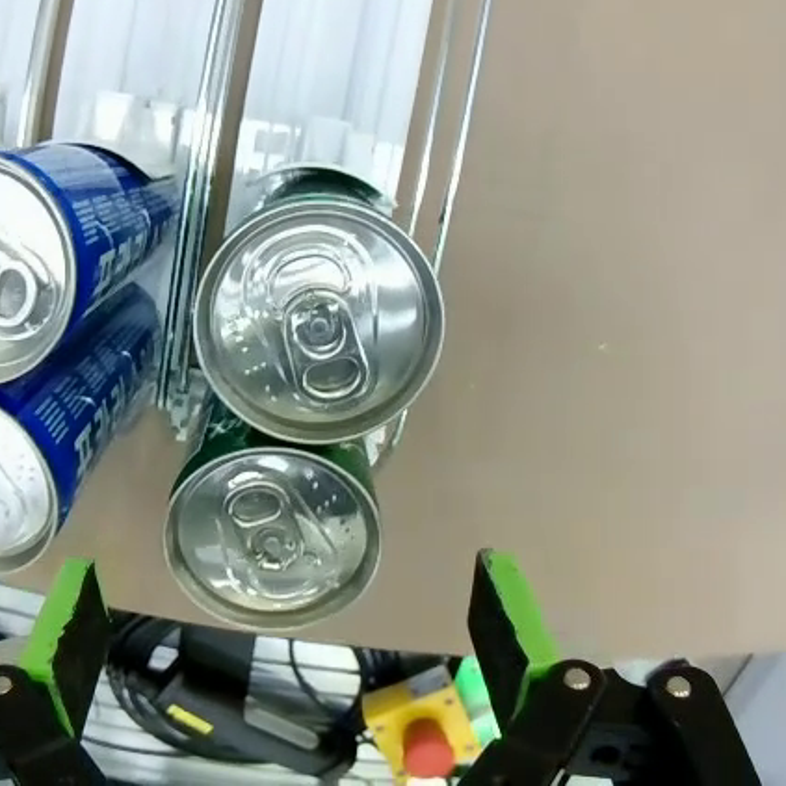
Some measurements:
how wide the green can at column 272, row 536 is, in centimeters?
5.1 cm
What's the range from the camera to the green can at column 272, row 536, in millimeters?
152 mm
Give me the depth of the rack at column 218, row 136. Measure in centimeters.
25.3 cm
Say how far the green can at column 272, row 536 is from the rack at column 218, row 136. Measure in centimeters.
16.4 cm
